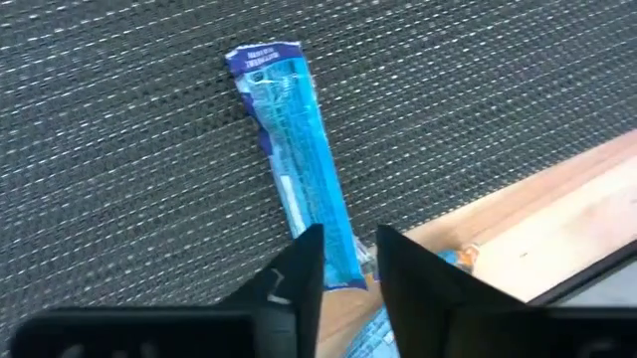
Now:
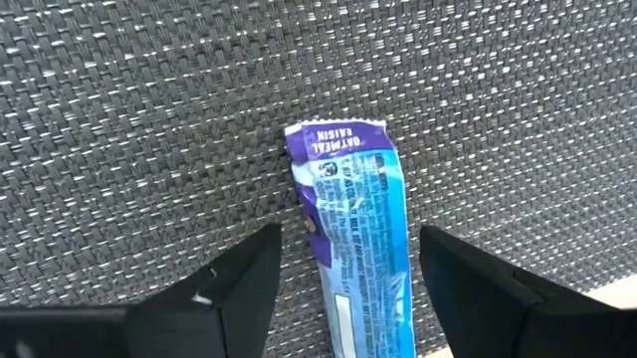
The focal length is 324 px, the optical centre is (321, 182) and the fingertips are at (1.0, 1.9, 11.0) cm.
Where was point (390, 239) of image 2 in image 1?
[307, 120]
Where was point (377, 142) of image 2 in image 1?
[290, 53]
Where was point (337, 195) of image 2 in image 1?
[266, 94]
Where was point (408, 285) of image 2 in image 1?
[328, 157]
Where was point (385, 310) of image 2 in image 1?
[315, 178]
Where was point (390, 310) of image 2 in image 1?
[319, 178]
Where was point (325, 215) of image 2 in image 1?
[260, 110]
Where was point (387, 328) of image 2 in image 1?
[320, 195]
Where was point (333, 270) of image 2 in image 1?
[275, 156]
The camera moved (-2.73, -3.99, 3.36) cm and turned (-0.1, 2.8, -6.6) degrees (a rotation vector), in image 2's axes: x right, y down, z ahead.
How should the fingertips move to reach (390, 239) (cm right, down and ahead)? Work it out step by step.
In image 1: (307, 120)
Lens distortion: small
Corrected for the turn = (307, 120) rotated by (0.1, -2.8, 6.6) degrees = (298, 117)
Shift in y = 117 - 239 = -122 px
Pixels from centre = 117 - 182 = -65 px
Depth = (focal length * move down - pixels from centre * move ahead) / shift = (324 * (-3.99) - (-65) * 3.36) / (-122) = (-1292.76 - (-218.4)) / (-122) = -1074.36 / (-122) = 8.8 cm
Right of the camera = (x - centre x) * depth / focal length = (390 - 321) * 8.8 / 324 = 1.9 cm
Down from the camera = (y - centre y) * depth / focal length = (239 - 182) * 8.8 / 324 = 1.5 cm
From the fingertips = (right, down, depth) - fingertips = (1.9, 1.5, 8.8) - (1.0, 1.9, 11.0) = (0.9, -0.4, -2.2) cm
If I closed now, would that point be between the fingertips? maybe
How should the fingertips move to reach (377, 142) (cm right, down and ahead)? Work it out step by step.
In image 1: (290, 53)
Lens distortion: small
Corrected for the turn = (290, 53) rotated by (0.1, -2.8, 6.6) degrees = (289, 48)
Shift in y = 48 - 142 = -94 px
Pixels from centre = 48 - 182 = -134 px
Depth = (focal length * move down - pixels from centre * move ahead) / shift = (324 * (-3.99) - (-134) * 3.36) / (-94) = (-1292.76 - (-450.24)) / (-94) = -842.52 / (-94) = 9.0 cm
Right of the camera = (x - centre x) * depth / focal length = (377 - 321) * 9.0 / 324 = 1.6 cm
Down from the camera = (y - centre y) * depth / focal length = (142 - 182) * 9.0 / 324 = -1.1 cm
From the fingertips = (right, down, depth) - fingertips = (1.6, -1.1, 9.0) - (1.0, 1.9, 11.0) = (0.6, -3.0, -2.0) cm
If I closed now, would that point be between the fingertips? no
